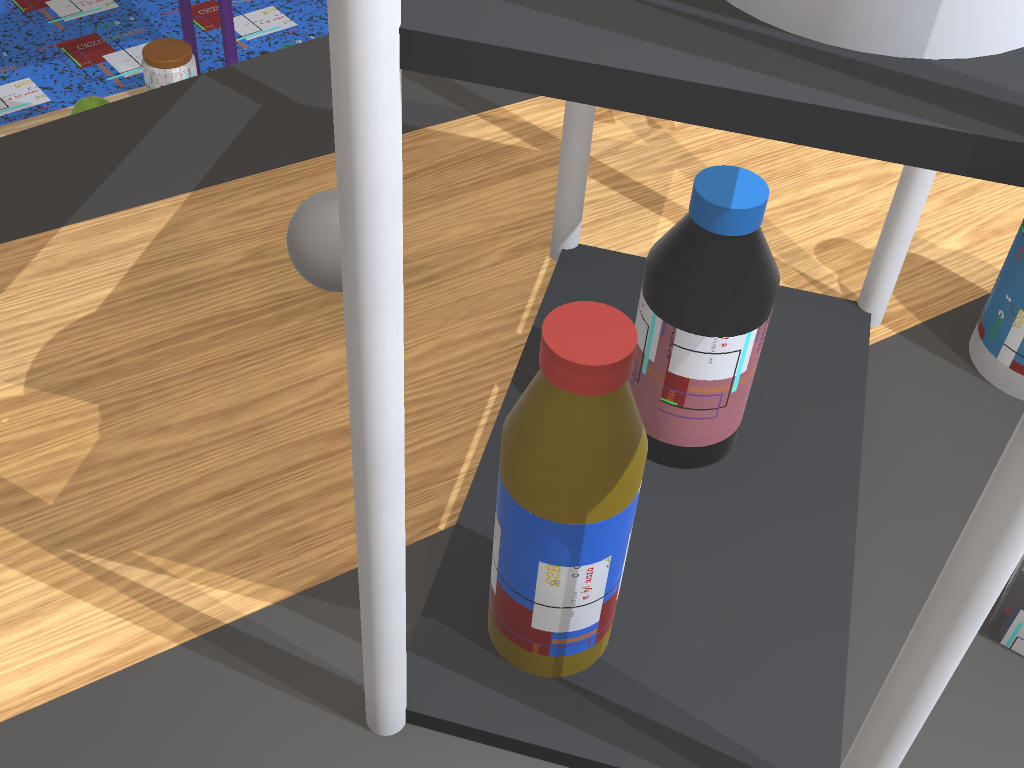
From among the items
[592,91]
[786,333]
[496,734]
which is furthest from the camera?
[786,333]

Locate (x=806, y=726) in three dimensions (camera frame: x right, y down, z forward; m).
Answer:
(0.113, 0.131, 0.453)

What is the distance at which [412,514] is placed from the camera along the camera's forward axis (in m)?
0.528

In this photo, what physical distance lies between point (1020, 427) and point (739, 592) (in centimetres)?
23.0

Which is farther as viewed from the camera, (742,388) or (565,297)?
(565,297)

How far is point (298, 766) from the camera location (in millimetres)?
440

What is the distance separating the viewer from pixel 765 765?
0.440 meters

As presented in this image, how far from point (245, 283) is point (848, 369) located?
319 mm

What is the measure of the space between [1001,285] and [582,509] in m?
0.315

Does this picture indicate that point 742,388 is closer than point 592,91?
No

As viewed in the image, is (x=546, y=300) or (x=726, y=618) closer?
(x=726, y=618)

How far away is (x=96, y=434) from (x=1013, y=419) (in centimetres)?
44.8

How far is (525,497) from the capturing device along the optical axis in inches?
15.56

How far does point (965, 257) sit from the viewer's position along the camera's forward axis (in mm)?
689

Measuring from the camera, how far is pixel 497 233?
679 millimetres

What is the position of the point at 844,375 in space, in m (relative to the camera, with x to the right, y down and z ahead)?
(0.168, -0.004, 0.596)

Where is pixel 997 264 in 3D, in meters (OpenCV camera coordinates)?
(0.282, -0.069, 0.686)

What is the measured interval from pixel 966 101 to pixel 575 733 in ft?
0.935

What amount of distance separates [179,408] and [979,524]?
385 mm

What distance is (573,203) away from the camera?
0.635 meters

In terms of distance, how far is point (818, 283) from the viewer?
2.177 feet

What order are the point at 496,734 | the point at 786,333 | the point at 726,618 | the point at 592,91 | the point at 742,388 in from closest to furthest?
the point at 592,91 < the point at 496,734 < the point at 726,618 < the point at 742,388 < the point at 786,333

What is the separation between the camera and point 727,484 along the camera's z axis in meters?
0.539
